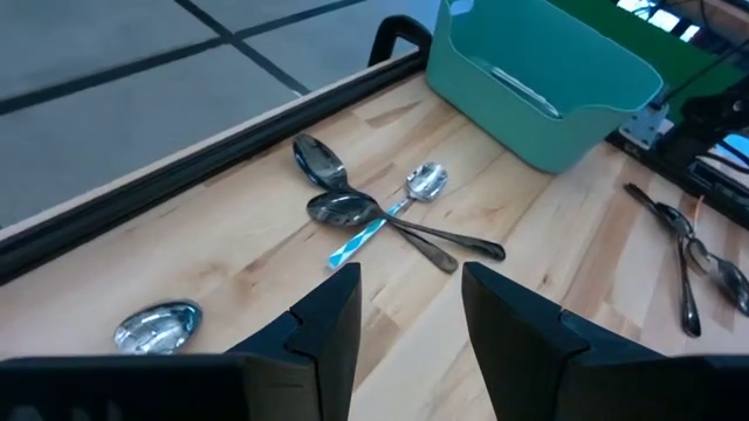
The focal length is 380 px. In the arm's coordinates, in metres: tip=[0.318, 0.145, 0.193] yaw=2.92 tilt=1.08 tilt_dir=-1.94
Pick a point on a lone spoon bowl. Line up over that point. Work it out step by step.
Lone spoon bowl: at (158, 325)
Where the gripper would land: below the image
Offset right in the image ≈ -0.118 m
Offset up in the image ≈ 0.055 m
Image right, in the arm's axes = (cos(yaw), sin(yaw)) = (cos(2.92), sin(2.92)) = (-0.976, 0.220)
Image up, in the arm's axes = (-sin(yaw), cos(yaw)) = (-0.220, -0.976)
Move = offset right * image right + offset up * image up = -0.118 * (-0.976, 0.220) + 0.055 * (-0.220, -0.976) = (0.103, -0.080) m
Target = tip + move = (0.318, 0.145) + (0.103, -0.080) = (0.421, 0.065) m
Length of the move = sqrt(0.103^2 + (-0.080)^2) = 0.130 m
Lined up already (within 0.02 m)? 0.130 >= 0.02, so no
